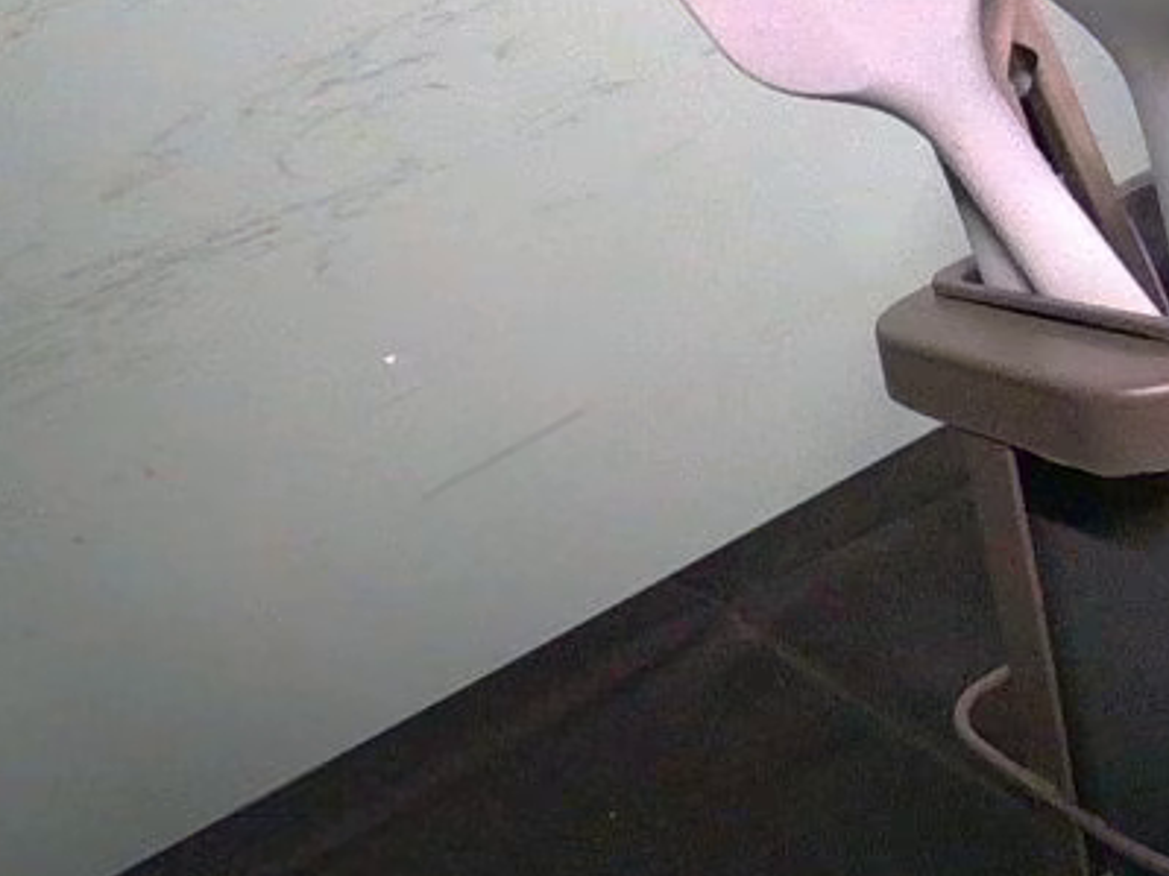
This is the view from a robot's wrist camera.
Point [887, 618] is 0 centimeters above the table.
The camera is 31 centimeters above the table.
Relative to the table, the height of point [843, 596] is 0 centimeters.
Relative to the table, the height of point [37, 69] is 20 centimeters.
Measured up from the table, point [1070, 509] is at 16 centimeters.
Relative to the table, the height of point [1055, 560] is 14 centimeters.
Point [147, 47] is 19 centimeters above the table.
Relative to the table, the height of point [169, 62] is 18 centimeters.
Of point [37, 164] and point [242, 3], point [37, 164] is lower.
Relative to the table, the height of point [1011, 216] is 22 centimeters.
